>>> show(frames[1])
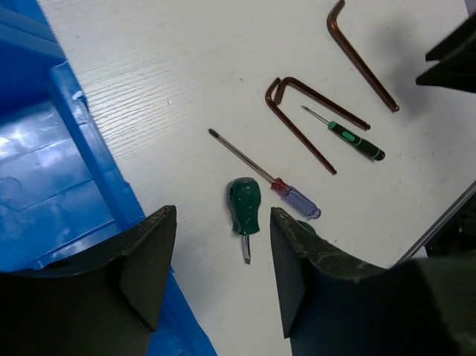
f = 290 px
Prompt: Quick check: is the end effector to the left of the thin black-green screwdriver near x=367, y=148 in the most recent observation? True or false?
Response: True.

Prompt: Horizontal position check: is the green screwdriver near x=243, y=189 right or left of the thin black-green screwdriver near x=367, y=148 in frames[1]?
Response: Left.

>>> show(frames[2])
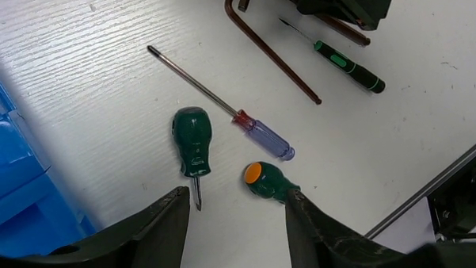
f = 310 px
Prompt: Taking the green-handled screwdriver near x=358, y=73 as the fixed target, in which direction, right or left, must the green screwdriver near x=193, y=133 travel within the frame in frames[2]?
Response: Right.

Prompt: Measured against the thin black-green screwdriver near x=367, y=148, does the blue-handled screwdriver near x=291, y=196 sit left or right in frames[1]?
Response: Left.

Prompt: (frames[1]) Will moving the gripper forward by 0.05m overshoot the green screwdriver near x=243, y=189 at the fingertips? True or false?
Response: False.

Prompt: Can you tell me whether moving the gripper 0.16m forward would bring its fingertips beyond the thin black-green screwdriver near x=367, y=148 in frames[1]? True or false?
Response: False.

